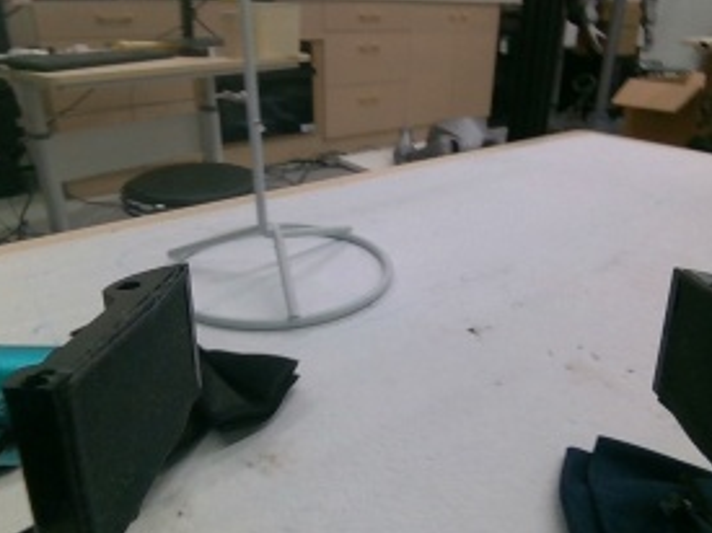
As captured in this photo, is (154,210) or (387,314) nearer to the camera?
(387,314)

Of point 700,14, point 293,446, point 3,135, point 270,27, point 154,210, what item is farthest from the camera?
point 700,14

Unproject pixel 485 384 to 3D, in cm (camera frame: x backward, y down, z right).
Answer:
(-24.2, 5.1, 5.6)

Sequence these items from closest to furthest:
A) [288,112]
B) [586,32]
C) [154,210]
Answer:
[154,210]
[288,112]
[586,32]

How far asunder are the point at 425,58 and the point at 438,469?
3.53 meters

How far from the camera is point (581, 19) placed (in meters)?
3.57

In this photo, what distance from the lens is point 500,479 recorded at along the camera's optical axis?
192 mm

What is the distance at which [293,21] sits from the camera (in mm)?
1629

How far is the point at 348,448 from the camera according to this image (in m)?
0.20

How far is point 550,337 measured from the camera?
276 mm

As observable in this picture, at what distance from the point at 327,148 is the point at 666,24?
2.61 metres

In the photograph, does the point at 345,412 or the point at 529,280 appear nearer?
the point at 345,412

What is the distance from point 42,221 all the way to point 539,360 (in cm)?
221.9

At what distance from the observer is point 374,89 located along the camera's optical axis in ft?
10.77

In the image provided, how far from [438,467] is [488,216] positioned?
272 mm

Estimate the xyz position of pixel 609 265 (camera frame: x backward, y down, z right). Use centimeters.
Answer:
(-35.5, -0.1, 16.3)

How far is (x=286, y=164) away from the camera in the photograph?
3.05 m

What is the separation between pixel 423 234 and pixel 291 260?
0.10 meters

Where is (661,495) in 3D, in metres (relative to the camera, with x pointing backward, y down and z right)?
(-0.169, 0.070, 0.094)

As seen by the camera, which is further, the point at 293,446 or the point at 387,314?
the point at 387,314

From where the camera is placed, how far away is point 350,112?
10.621ft

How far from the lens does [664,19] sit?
3802 mm

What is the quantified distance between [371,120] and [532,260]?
3.10m
